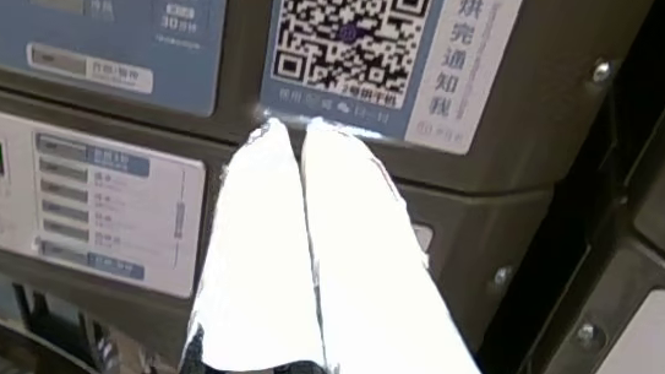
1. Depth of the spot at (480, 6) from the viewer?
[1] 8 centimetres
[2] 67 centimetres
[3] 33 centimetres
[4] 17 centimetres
3
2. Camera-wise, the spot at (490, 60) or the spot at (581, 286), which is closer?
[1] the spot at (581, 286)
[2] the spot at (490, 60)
2
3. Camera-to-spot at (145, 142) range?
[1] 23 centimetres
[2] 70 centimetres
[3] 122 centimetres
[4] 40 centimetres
4
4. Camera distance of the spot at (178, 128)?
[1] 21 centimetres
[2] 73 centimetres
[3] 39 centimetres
3
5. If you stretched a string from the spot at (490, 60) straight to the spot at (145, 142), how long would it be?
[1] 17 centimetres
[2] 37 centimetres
1
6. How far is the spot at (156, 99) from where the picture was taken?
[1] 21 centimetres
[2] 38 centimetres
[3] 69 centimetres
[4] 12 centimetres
2
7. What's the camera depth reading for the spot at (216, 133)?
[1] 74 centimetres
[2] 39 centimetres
2
